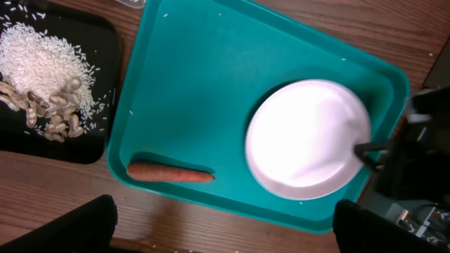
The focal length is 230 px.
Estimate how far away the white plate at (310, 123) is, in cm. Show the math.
Real size ≈ 19.4 cm
Edge pixels: (288, 198), (325, 80)
Size in pixels = √((325 − 288)² + (198 − 80)²) = 124 px
Depth = focal length × real size / size in pixels = 230 × 19.4 / 124 = 36.0 cm
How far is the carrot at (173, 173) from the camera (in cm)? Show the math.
Real size ≈ 12.5 cm
Edge pixels: (127, 171), (213, 175)
Size in pixels = √((213 − 127)² + (175 − 171)²) = 86 px
Depth = focal length × real size / size in pixels = 230 × 12.5 / 86 = 33.4 cm
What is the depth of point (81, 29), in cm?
29.0
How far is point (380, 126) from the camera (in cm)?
37.6
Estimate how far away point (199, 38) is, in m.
0.309
